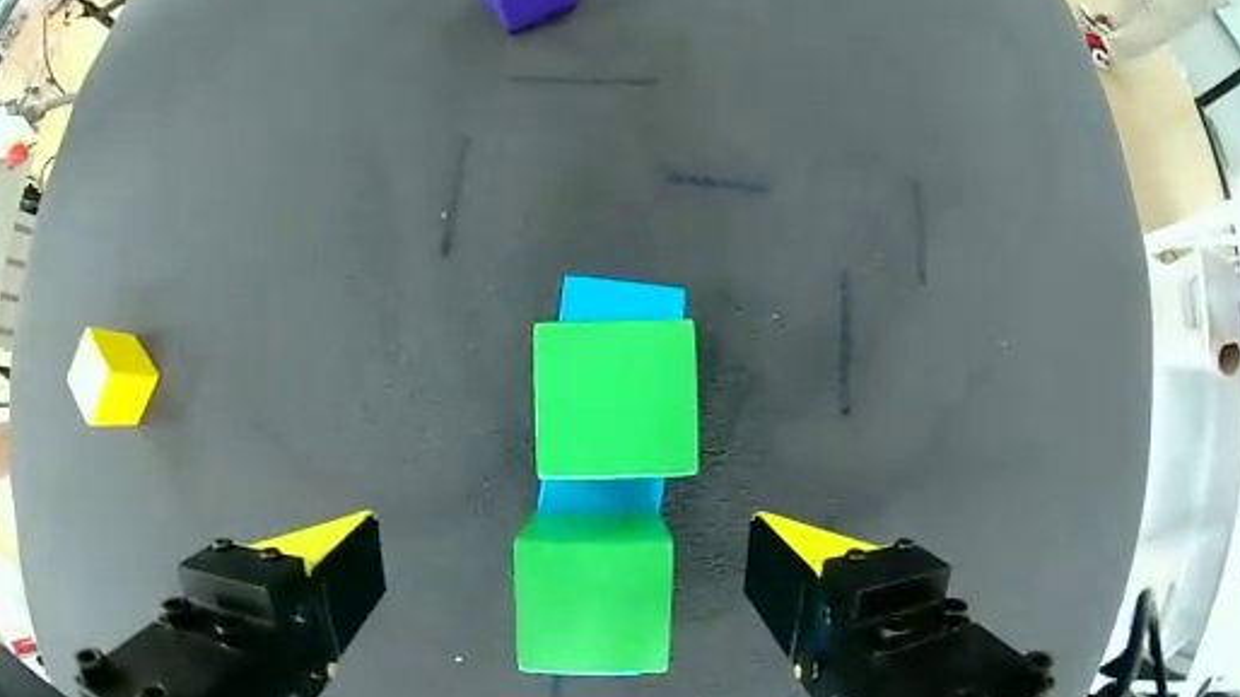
Operator: The green cube at (618, 406) width?
Robot: Approx. 0.030 meters
Operator: What's the camera depth reading for the green cube at (618, 406)?
Robot: Approx. 0.093 meters
